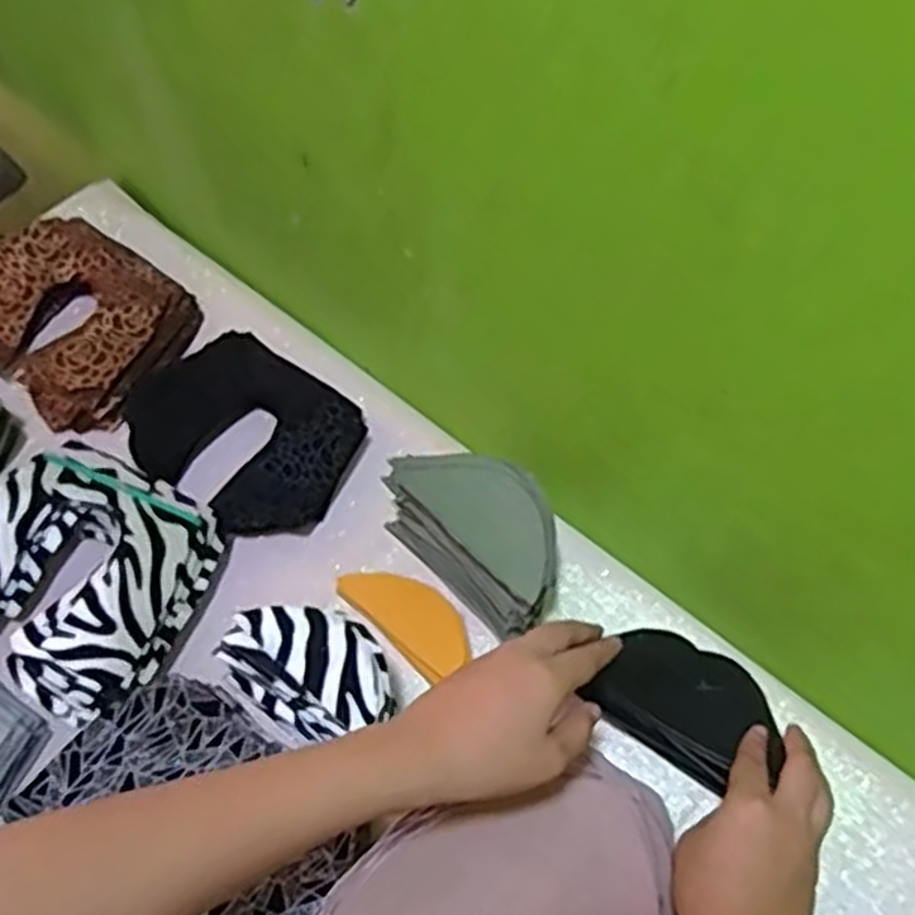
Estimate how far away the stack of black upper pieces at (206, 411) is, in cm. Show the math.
Edge pixels: (137, 386), (327, 511)
Real span ≈ 16.1 cm
Span in the image = √((327 - 137)² + (511 - 386)²) = 227 px
Focal length ≈ 910 px
Depth = focal length · real span / span in the image = 910 · 16.1 / 227 = 64.5 cm
